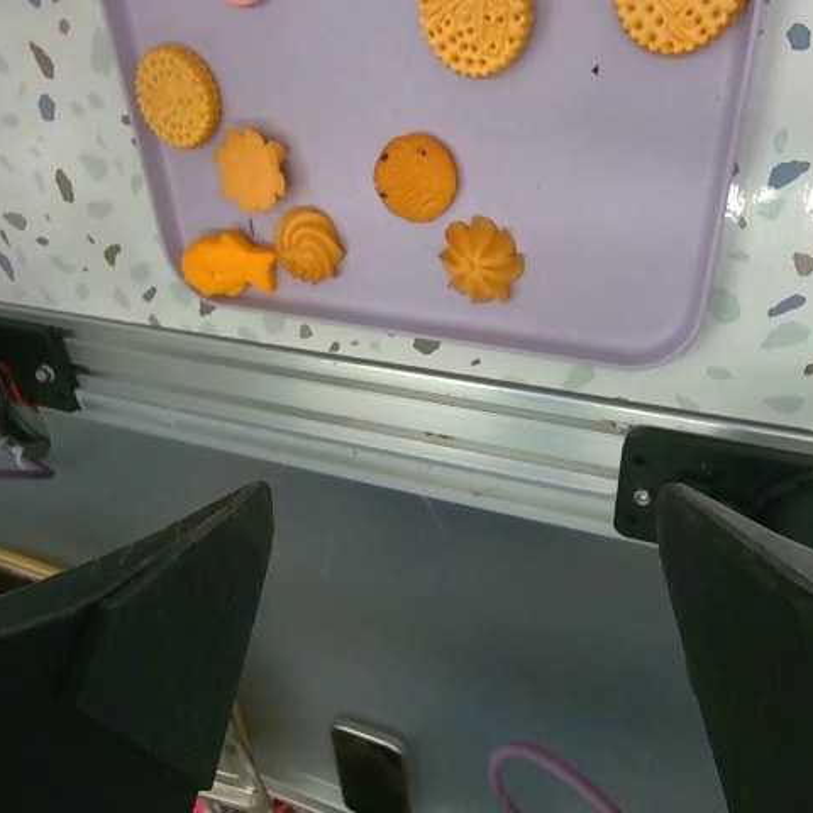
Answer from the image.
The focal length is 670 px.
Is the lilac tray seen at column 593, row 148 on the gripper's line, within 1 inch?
Nope
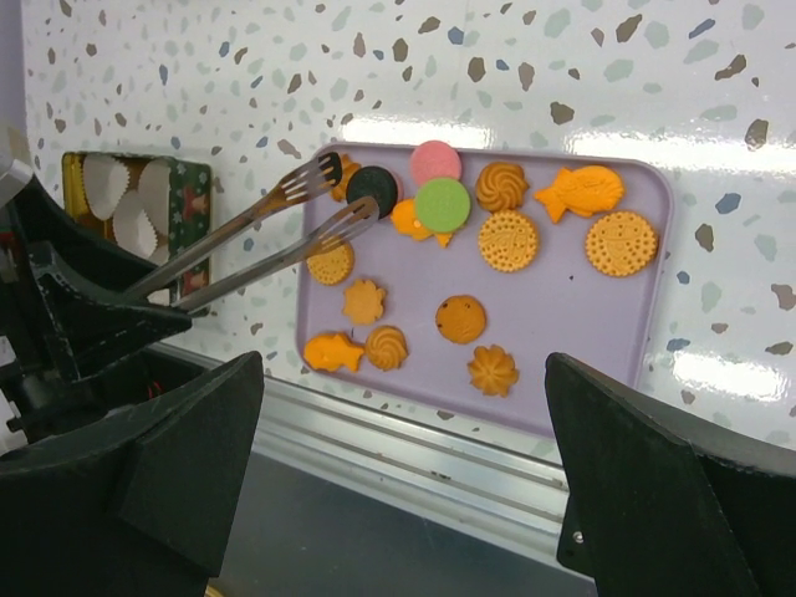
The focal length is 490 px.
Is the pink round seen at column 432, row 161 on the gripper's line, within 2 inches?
Nope
